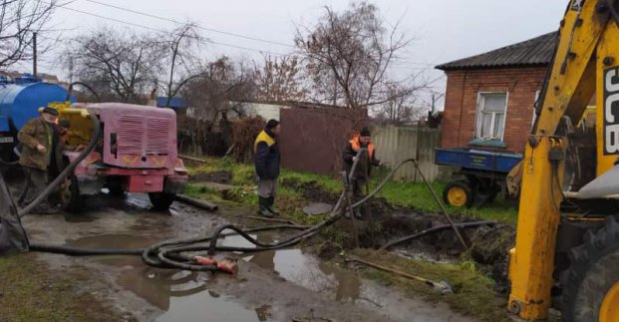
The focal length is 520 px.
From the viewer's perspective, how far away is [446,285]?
5629mm

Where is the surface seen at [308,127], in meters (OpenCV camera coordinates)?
(-0.03, -1.11, 17.16)

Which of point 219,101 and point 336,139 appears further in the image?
point 219,101

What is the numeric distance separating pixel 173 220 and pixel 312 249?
113 inches

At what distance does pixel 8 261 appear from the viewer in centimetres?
585

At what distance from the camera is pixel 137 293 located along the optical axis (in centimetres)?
527

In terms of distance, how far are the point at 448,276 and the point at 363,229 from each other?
2727 millimetres

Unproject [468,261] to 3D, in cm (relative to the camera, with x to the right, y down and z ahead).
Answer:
(226, 143, 743)

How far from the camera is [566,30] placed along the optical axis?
4191 mm

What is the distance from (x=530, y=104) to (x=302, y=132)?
275 inches

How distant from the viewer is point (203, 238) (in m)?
7.05

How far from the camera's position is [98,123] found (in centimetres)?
806

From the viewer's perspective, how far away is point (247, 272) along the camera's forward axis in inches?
241

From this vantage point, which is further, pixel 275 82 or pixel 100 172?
pixel 275 82

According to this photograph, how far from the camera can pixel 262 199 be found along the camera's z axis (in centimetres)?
959

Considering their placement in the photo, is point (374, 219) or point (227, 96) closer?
point (374, 219)

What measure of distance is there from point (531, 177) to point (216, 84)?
63.7ft

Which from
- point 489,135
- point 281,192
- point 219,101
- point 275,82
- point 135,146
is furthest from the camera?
point 275,82

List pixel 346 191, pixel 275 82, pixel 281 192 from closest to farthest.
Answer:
1. pixel 346 191
2. pixel 281 192
3. pixel 275 82

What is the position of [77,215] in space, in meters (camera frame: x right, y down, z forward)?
(-3.85, 0.91, 8.69)

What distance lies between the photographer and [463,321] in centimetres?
477

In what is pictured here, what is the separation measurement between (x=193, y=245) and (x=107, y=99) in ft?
59.6

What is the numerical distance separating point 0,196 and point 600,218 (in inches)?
243
